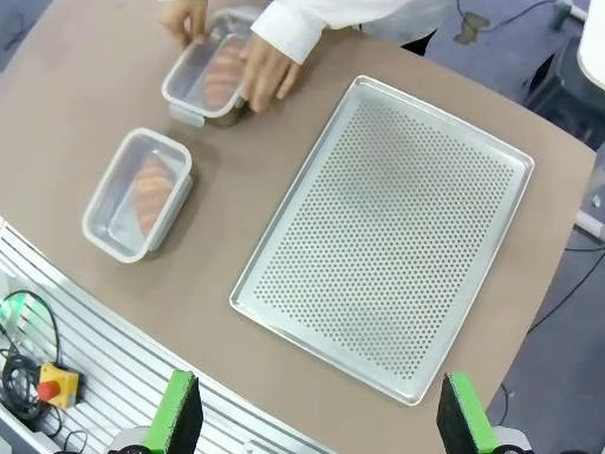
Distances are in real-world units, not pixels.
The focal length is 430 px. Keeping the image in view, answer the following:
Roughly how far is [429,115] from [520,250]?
0.806 feet

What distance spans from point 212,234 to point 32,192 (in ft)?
1.315

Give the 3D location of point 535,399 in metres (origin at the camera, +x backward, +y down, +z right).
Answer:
(-1.301, 0.611, 0.840)

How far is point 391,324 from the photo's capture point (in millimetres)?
577

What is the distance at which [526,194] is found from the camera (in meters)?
0.583

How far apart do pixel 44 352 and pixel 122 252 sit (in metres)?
0.426

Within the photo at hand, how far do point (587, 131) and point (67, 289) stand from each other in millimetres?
1540

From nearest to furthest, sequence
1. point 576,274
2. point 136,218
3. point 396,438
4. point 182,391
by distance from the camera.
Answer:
point 182,391 < point 396,438 < point 136,218 < point 576,274

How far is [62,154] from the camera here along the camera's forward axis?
720mm

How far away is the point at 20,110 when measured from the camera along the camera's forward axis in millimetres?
767

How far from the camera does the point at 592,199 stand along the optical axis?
1.393 meters

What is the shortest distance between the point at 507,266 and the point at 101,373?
0.771 metres

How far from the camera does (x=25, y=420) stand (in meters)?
0.763

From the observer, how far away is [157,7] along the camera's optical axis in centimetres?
75.4

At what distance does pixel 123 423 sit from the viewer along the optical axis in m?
0.745

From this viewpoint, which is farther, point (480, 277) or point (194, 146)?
point (194, 146)

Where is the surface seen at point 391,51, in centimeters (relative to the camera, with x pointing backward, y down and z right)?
(-66.0, -29.1, 14.4)

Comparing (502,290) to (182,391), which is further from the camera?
(502,290)

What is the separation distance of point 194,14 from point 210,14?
0.391 ft

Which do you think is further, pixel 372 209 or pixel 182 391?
pixel 372 209

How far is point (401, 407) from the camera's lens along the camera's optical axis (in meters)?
0.553

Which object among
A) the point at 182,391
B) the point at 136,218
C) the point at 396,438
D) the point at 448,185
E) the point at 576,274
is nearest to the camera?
the point at 182,391

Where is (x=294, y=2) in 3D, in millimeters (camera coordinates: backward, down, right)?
(-535, -307, -13)
